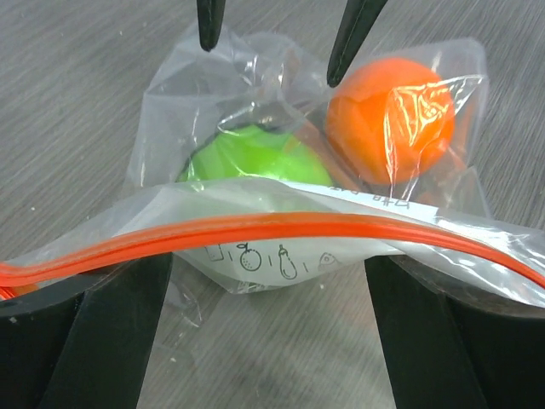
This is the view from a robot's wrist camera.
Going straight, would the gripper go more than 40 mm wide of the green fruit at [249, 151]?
no

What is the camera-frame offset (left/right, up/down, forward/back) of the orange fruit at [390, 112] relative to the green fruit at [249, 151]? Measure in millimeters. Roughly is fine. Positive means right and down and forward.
(+78, -25, +21)

